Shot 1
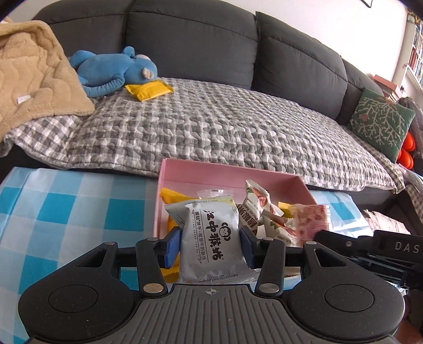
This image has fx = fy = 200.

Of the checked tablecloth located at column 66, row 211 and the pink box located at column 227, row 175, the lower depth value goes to the checked tablecloth.
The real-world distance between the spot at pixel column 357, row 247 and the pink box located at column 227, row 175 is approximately 9.2 in.
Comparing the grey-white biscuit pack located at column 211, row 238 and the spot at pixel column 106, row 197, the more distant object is the spot at pixel column 106, row 197.
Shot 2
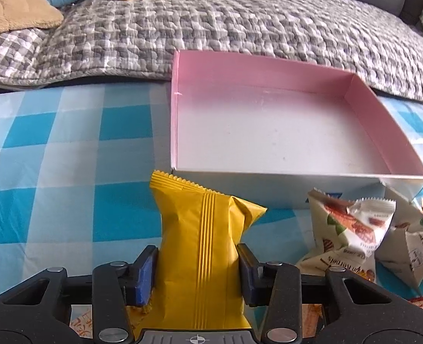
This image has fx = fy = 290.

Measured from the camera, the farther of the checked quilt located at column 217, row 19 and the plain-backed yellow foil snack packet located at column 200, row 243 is the checked quilt.
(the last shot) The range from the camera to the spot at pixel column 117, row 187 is 9.3 in.
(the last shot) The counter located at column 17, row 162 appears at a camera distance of 9.3 in.
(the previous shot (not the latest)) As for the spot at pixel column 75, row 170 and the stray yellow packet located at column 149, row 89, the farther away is the stray yellow packet located at column 149, row 89.
